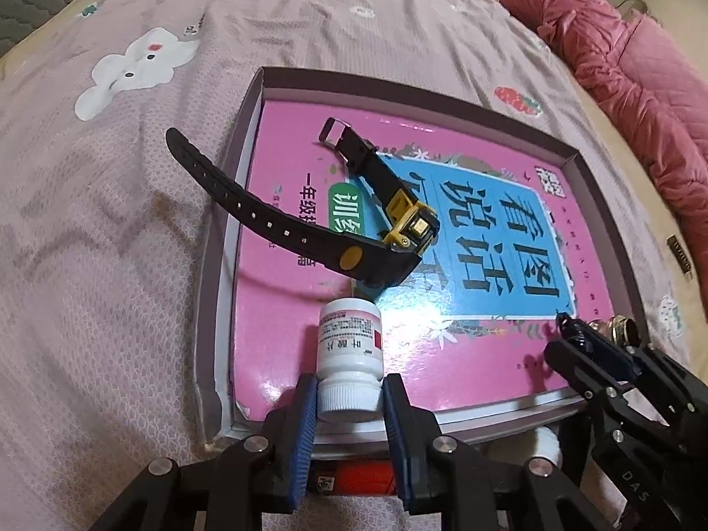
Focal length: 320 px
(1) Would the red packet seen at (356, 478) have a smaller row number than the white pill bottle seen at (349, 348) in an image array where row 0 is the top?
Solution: no
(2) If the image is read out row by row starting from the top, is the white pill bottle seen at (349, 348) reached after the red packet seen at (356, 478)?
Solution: no
